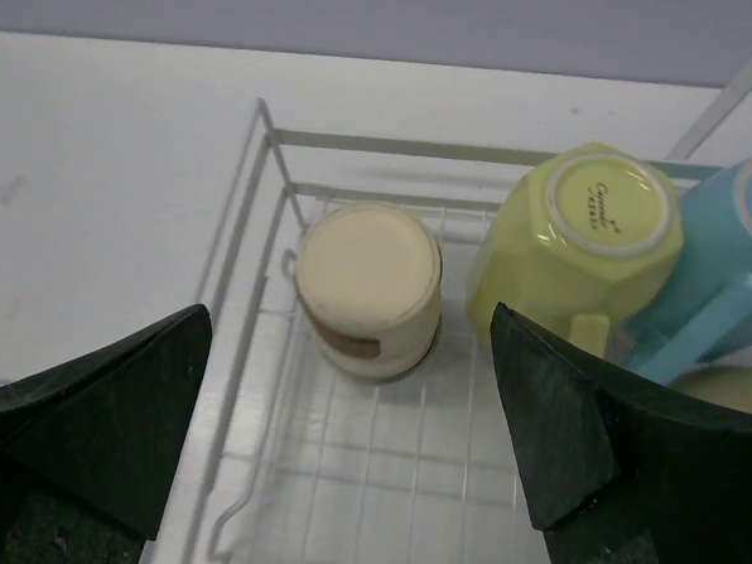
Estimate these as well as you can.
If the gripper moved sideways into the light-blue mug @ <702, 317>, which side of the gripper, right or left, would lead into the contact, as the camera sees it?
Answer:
Right.
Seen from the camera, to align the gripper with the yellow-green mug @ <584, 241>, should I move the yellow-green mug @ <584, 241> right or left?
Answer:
Left.
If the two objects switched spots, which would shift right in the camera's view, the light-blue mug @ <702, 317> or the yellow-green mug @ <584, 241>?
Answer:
The yellow-green mug.
